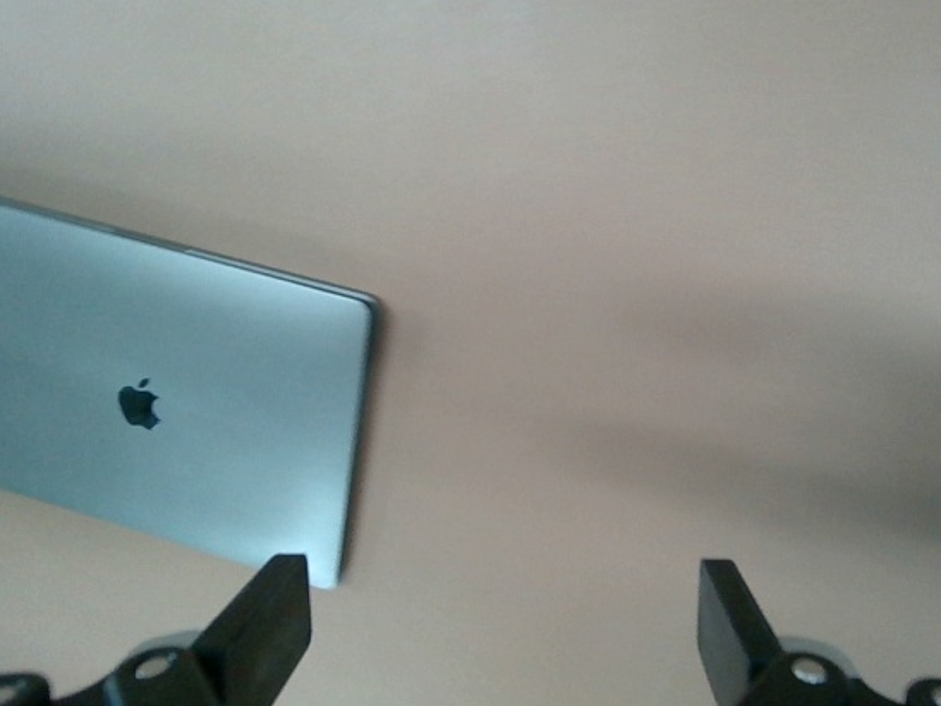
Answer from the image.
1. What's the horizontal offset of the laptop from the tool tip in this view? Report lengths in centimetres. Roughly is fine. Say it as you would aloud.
twenty-two centimetres left
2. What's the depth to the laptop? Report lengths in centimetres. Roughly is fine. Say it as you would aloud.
forty-two centimetres
